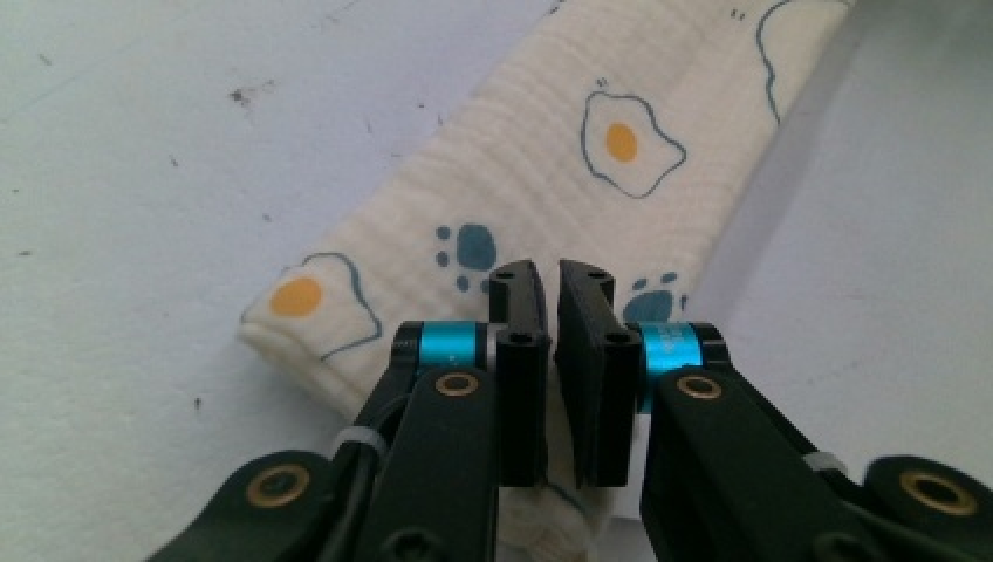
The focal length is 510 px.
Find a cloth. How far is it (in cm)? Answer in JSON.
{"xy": [589, 165], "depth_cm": 11.9}
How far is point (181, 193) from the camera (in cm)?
13.2
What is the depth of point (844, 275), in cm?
13.9
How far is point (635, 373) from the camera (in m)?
0.073
